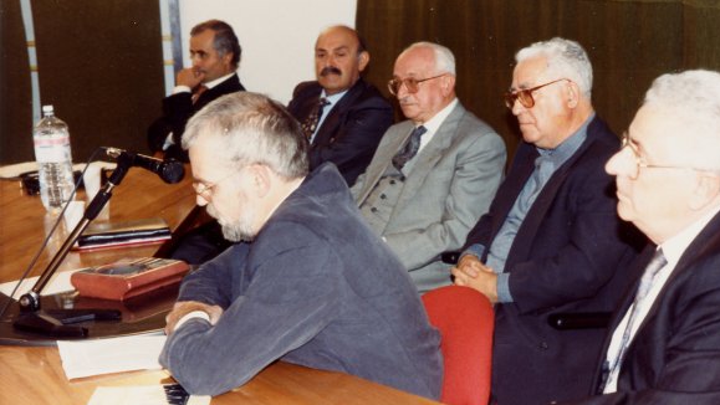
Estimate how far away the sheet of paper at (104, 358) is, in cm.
185.9
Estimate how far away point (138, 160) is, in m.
2.033
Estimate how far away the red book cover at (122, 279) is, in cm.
230.9
